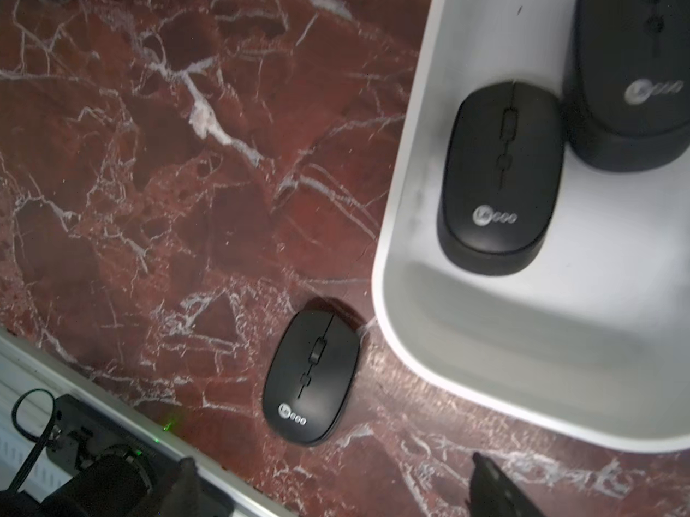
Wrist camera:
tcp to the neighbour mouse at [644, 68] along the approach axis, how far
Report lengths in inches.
Roughly 4.9 in.
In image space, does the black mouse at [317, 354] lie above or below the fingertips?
The black mouse at [317, 354] appears above the fingertips in the picture.
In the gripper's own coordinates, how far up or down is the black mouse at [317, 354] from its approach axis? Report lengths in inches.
The gripper's vertical error to the black mouse at [317, 354], expressed in its own frame, is 2.7 in down.
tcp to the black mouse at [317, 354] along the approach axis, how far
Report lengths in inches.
Roughly 5.2 in.
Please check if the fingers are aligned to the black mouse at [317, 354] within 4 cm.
No.
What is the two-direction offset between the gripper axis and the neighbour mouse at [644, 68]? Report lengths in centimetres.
It's 13.9 cm to the right and 9.0 cm up.
